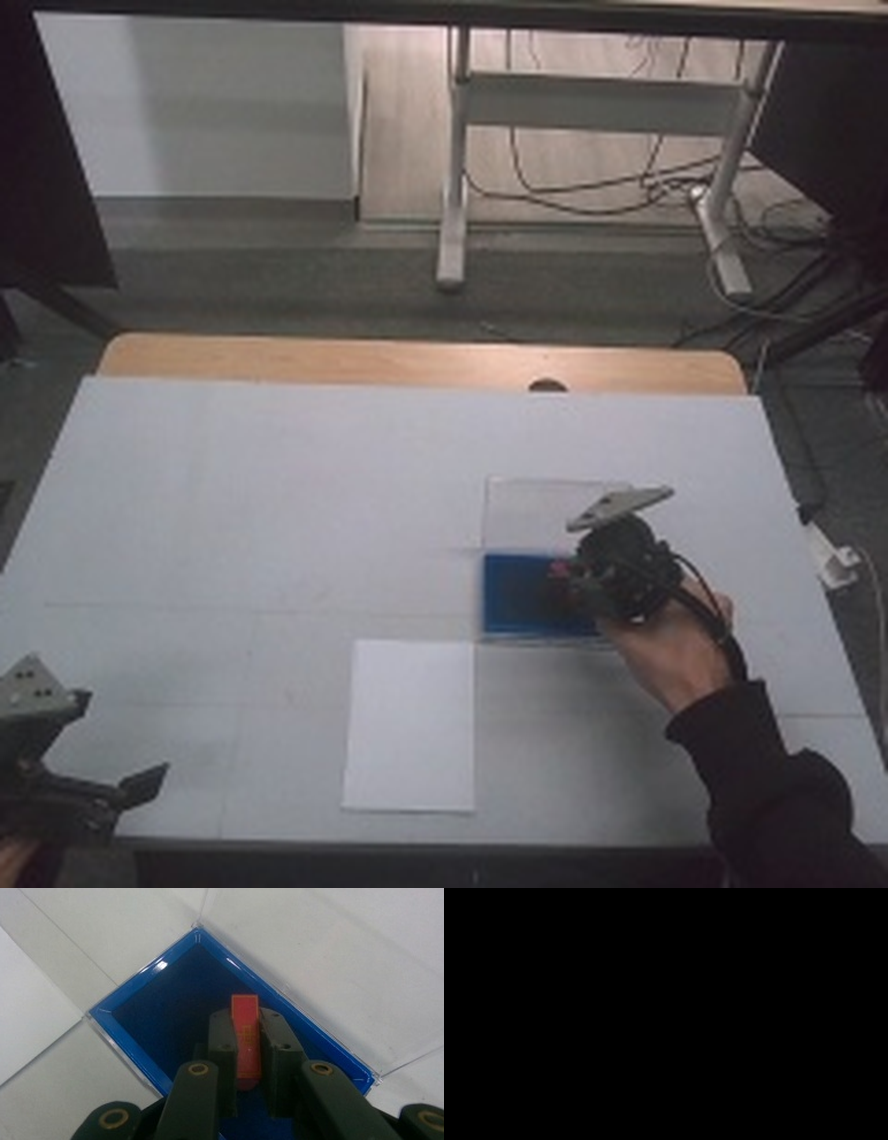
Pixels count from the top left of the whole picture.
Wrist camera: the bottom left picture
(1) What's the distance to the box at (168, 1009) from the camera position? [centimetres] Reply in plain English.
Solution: The range from the camera to the box at (168, 1009) is 13.6 centimetres.
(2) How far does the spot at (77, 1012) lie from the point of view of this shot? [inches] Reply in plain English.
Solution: In camera coordinates, the spot at (77, 1012) has a depth of 5.9 inches.
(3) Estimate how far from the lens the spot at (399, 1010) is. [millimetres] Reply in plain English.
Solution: The z-distance from the camera to the spot at (399, 1010) is 160 millimetres.
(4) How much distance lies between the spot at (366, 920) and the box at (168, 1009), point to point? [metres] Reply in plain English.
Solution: Straight-line distance, the spot at (366, 920) to the box at (168, 1009): 0.159 metres.
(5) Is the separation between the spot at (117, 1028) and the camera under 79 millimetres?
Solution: No.
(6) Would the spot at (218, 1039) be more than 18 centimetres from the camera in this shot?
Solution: No.
